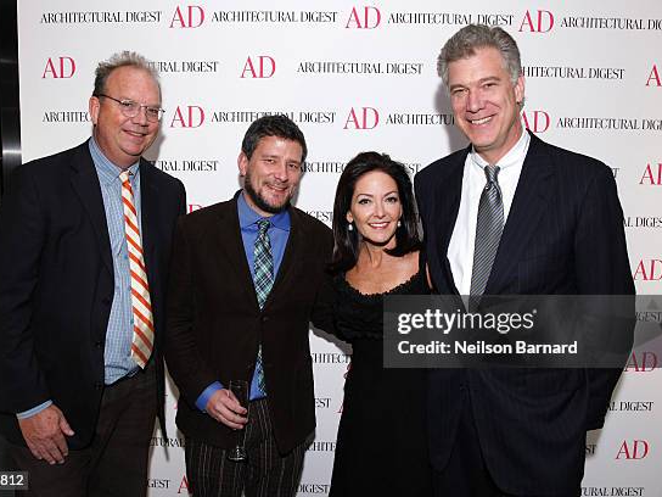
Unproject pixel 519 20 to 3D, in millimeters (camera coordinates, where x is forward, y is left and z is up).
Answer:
(3521, -1117, 1357)

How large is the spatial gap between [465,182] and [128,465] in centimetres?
186

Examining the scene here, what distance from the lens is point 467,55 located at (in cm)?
204

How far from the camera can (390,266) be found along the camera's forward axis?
8.26 feet

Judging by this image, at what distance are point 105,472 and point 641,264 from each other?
3290mm

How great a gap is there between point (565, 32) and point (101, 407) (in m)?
3.25

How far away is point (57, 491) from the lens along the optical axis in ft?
7.60

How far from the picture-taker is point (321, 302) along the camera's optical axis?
8.52ft

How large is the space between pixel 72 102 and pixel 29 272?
5.70 ft

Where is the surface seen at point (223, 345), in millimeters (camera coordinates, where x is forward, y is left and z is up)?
(2398, 442, -397)

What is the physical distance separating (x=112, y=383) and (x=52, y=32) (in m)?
2.29

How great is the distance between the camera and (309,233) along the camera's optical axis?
258 cm

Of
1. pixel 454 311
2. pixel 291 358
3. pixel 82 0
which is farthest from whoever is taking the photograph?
pixel 82 0

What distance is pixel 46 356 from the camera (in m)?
2.27

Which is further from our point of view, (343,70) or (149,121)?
(343,70)

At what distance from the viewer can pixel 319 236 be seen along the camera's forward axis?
2621 millimetres

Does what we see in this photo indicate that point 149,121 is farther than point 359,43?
No

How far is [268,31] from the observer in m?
3.50

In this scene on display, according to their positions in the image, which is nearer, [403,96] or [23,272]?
[23,272]

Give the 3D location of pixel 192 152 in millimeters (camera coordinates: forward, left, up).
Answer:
(3591, 850, 587)

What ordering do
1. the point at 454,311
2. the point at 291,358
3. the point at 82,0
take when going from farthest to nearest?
the point at 82,0, the point at 291,358, the point at 454,311

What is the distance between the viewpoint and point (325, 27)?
3502 millimetres

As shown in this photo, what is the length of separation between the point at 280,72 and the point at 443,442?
2.34m
